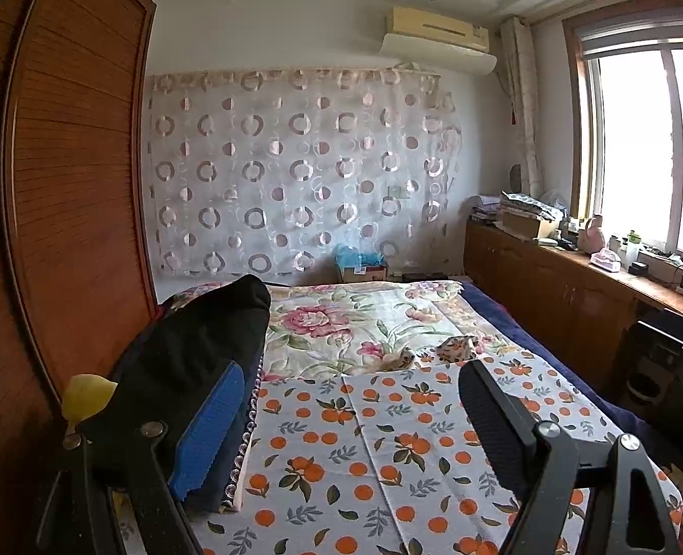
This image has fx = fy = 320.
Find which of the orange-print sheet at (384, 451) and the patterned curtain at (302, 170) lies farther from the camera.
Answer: the patterned curtain
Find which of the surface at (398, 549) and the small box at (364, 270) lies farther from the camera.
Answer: the small box at (364, 270)
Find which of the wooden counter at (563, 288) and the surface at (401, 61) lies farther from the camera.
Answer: the surface at (401, 61)
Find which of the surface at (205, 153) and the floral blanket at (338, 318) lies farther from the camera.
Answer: the surface at (205, 153)
